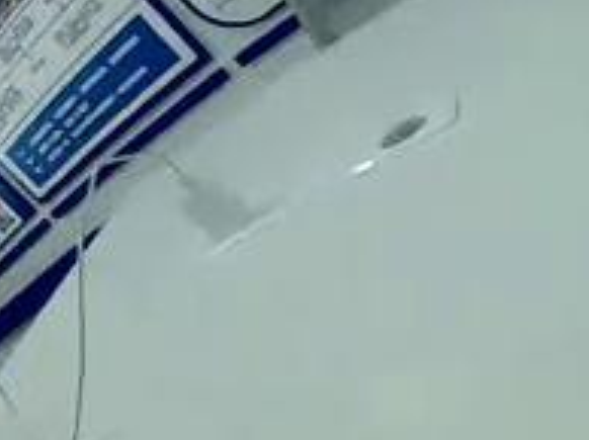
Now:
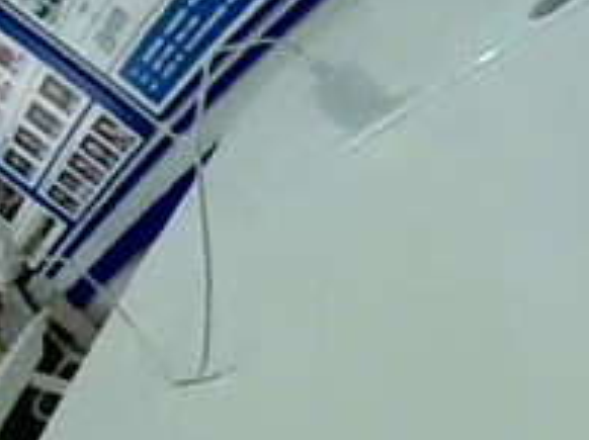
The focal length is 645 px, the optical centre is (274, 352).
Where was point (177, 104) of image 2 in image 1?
[58, 189]
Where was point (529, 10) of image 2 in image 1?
[381, 138]
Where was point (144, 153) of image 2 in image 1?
[22, 235]
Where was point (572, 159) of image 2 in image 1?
[389, 275]
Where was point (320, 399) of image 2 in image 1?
out of view
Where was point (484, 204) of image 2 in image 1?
[317, 311]
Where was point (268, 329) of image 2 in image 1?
[132, 410]
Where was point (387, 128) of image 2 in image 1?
[247, 238]
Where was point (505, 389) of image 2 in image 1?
out of view
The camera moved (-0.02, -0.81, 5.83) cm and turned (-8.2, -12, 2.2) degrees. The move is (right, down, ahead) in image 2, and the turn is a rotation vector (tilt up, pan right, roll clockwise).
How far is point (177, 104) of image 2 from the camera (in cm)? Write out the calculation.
Match in image 1: (58, 189)
Lens distortion: too large to triangulate
Estimated depth ~ 261.2 cm
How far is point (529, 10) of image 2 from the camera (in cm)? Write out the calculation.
Match in image 1: (381, 138)
Lens distortion: too large to triangulate
Estimated depth ~ 35.6 cm
